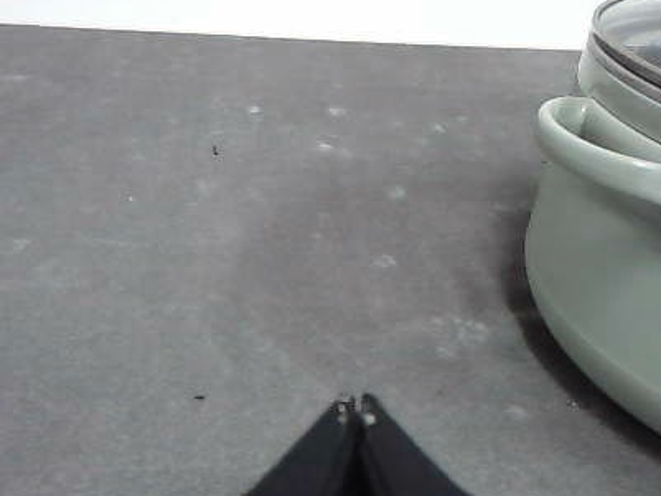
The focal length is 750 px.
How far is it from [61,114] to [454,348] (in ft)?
1.169

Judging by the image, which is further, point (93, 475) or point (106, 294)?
point (106, 294)

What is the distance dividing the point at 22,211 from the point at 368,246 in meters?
0.196

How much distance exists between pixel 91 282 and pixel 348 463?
29.3 cm

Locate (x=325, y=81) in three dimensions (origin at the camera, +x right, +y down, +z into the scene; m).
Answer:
(-0.004, -0.147, 0.664)

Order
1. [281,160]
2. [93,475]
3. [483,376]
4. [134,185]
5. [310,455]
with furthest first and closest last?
[281,160], [134,185], [483,376], [93,475], [310,455]

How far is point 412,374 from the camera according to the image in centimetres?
33.0

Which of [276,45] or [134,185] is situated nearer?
[134,185]

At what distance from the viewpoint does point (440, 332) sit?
1.174 ft

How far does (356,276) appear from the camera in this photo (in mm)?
396

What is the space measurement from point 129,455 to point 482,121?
0.419 meters

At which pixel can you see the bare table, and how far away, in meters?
[111,234], 0.415 meters

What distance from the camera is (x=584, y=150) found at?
0.803ft

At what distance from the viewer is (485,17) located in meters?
0.796

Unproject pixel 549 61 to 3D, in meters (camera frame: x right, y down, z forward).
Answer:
(0.222, -0.188, 0.757)

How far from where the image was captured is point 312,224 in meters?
0.440

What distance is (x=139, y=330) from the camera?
0.344 meters

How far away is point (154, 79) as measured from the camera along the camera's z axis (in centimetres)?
63.6
